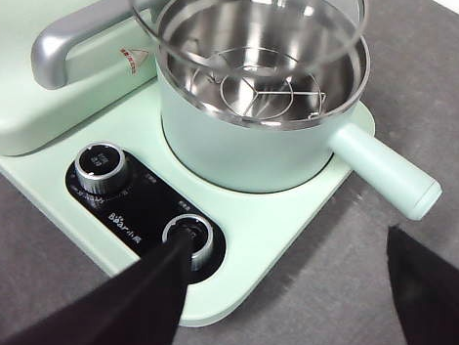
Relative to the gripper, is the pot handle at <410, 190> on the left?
no
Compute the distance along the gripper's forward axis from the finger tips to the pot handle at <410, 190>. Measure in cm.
I'd say 15.4 centimeters.
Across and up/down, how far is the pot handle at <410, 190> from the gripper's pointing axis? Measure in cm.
You'd move 8.0 centimeters to the right and 6.6 centimeters down.
